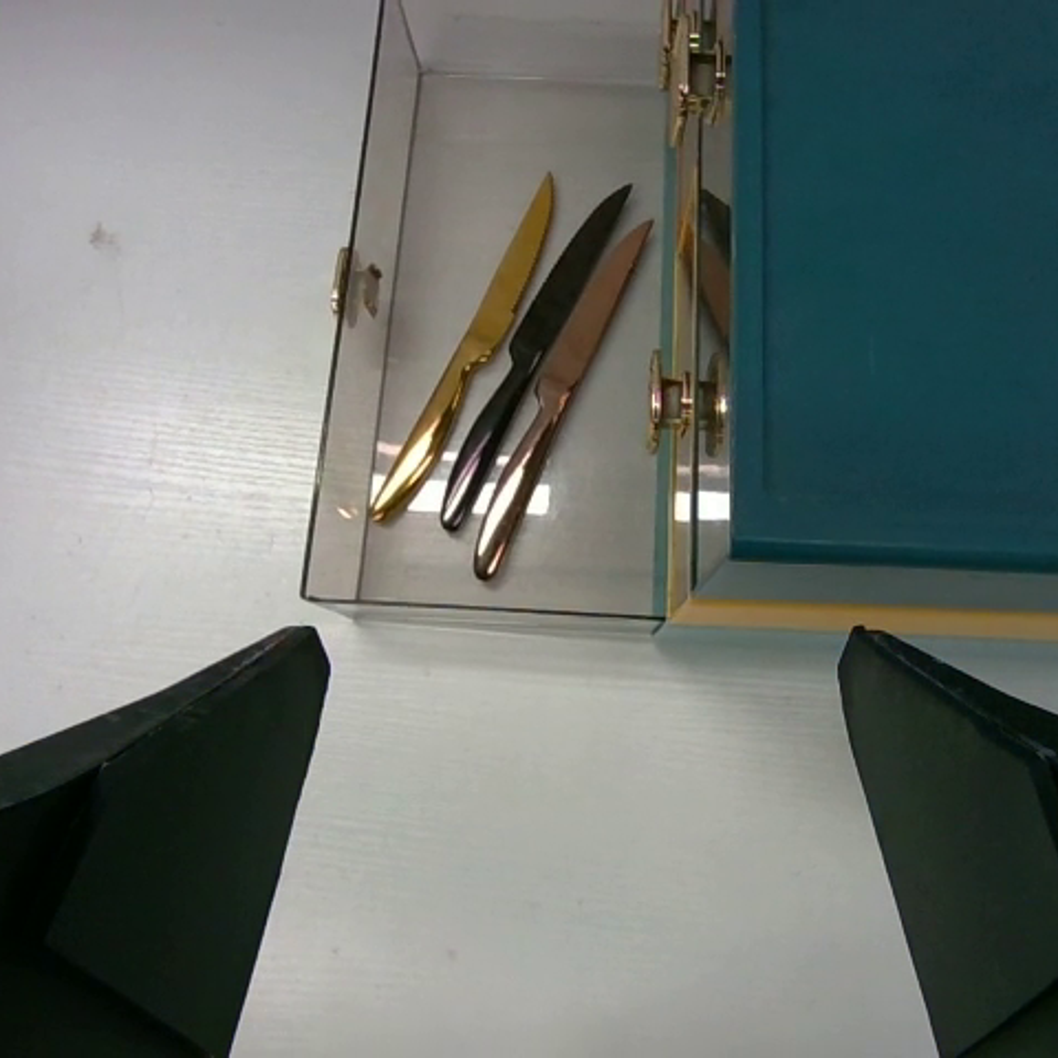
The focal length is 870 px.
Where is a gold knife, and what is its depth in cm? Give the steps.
Position in the image: (463, 364)
Endpoints: (387, 519), (555, 199)
Size in the image = sqrt((555 - 387)^2 + (519 - 199)^2) = 361 px
Actual size ≈ 20.1 cm
Distance = focal length * actual size / size in the image = 870 * 20.1 / 361 = 48.4 cm
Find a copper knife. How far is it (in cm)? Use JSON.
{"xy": [567, 375], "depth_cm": 45.7}
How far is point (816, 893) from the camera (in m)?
0.406
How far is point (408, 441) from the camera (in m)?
0.451
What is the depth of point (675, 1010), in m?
0.395
